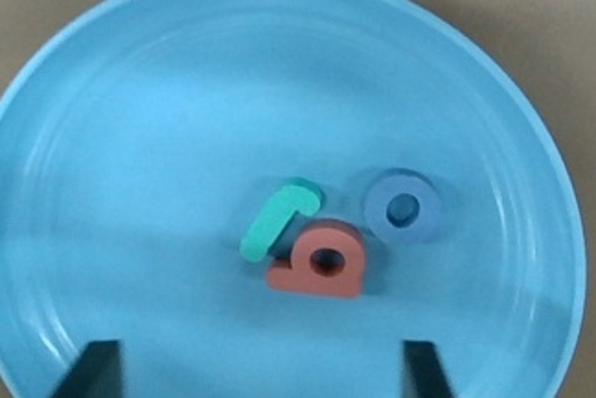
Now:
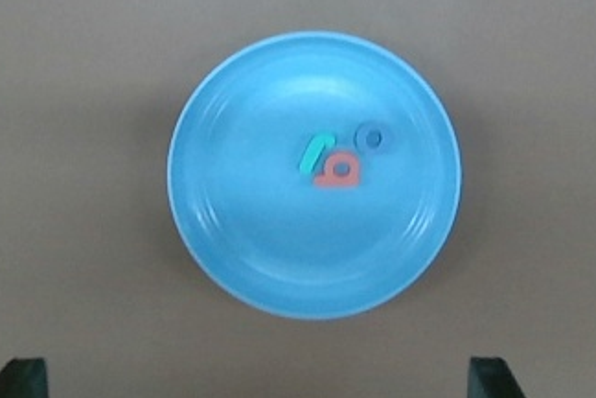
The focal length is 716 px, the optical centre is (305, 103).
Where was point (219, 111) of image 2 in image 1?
[88, 112]
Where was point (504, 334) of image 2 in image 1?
out of view
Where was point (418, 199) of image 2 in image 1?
[480, 340]
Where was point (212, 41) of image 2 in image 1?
out of view
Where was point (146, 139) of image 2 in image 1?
out of view
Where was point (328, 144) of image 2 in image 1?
[306, 209]
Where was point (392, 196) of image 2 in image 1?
[428, 323]
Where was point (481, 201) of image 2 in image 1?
out of view
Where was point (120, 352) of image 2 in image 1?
out of view
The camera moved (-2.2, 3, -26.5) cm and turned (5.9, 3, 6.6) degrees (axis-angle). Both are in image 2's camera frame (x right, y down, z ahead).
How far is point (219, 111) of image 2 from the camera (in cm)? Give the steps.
In image 1: (88, 112)
Lens distortion: small
With the camera's turn undone = (88, 112) rotated by (-5.9, -3, -6.6) degrees = (51, 215)
Shift in x = 51 - 219 = -168 px
Pixels from centre = 51 - 305 = -254 px
Depth = (focal length * move right - pixels from centre * move ahead) / shift = (716 * (-2.2) - (-254) * (-26.5)) / (-168) = (-1575.2 - 6731) / (-168) = -8306.2 / (-168) = 49.4 cm
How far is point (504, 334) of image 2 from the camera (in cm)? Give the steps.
In image 1: out of view, so can't triangulate
Depth by eye ~ 52.1 cm
